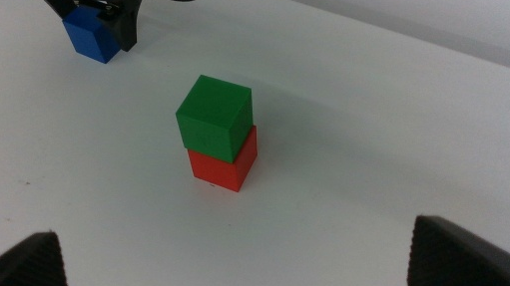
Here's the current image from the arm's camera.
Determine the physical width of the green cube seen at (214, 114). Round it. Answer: 7 cm
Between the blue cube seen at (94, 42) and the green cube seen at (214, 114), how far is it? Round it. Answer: 24 cm
